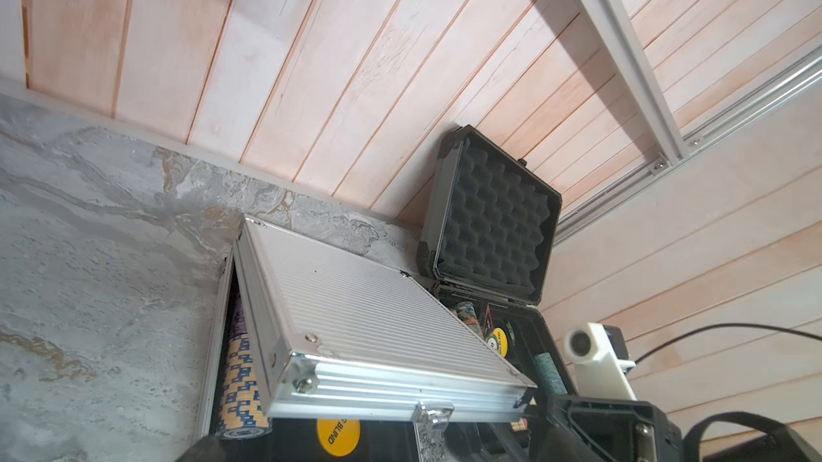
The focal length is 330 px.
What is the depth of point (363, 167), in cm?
51.0
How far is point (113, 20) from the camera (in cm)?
29.8
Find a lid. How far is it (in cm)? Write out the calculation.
Position in the image: (491, 215)
Edges: (475, 290), (506, 152)
Size in pixels = sqrt((506 - 475)**2 + (290 - 152)**2) = 141 px
True size ~ 21.3 cm
Depth = focal length * true size / size in pixels = 330 * 21.3 / 141 = 49.9 cm
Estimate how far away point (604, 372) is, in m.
0.271
